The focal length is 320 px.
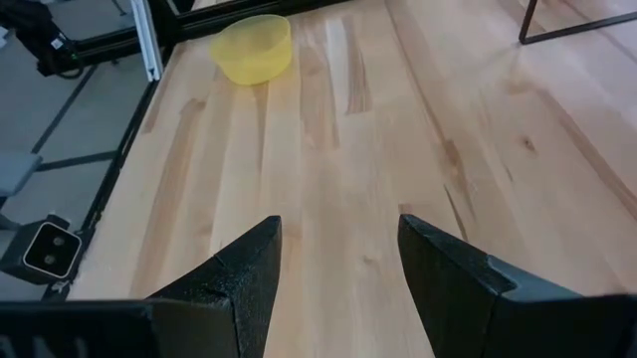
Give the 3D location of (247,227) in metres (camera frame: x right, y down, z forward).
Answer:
(-0.065, 0.046, 0.310)

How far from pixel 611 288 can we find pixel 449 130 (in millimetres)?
176

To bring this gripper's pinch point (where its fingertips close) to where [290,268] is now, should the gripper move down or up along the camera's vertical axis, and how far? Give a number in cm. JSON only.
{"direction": "down", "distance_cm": 5.7}

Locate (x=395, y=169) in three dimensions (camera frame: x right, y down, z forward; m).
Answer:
(0.077, -0.009, 0.312)

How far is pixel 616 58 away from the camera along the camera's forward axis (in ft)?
1.098

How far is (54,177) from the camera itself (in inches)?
72.52

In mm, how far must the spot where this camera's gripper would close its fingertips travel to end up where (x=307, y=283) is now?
169

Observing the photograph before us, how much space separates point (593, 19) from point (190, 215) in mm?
510

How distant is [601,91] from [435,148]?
170 mm

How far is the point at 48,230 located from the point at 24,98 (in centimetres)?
311.0

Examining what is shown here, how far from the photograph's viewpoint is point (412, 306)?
0.235m

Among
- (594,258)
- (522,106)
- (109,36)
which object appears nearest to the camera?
(594,258)

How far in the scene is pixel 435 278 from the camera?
0.082m

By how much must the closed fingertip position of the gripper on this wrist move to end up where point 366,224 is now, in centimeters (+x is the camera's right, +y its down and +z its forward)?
(3.4, 2.1, 17.4)

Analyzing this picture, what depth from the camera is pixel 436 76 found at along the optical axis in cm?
38.1

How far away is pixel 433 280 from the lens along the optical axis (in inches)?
3.28

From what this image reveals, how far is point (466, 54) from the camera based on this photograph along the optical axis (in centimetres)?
39.3

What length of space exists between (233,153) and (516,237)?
289mm

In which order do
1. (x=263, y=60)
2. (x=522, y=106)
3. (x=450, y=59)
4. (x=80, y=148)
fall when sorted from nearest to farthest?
(x=522, y=106), (x=450, y=59), (x=263, y=60), (x=80, y=148)

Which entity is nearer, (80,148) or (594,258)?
(594,258)

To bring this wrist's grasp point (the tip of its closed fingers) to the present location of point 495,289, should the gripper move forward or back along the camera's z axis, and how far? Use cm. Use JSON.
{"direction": "back", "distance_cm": 4.8}

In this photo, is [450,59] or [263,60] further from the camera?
[263,60]

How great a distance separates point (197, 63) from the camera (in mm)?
531

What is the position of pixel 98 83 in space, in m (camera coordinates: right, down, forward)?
(-1.650, -0.730, 2.449)

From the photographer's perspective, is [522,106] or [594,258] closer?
[594,258]

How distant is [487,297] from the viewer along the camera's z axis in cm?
6.3

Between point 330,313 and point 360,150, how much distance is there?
0.163 meters
